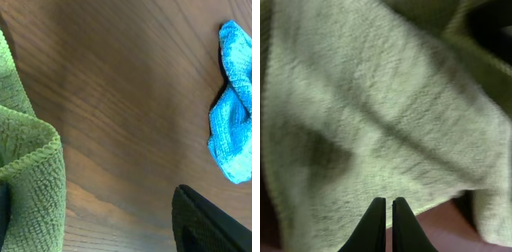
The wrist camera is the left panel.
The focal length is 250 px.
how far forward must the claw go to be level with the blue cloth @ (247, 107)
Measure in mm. 191 mm
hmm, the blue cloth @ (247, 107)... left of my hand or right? right
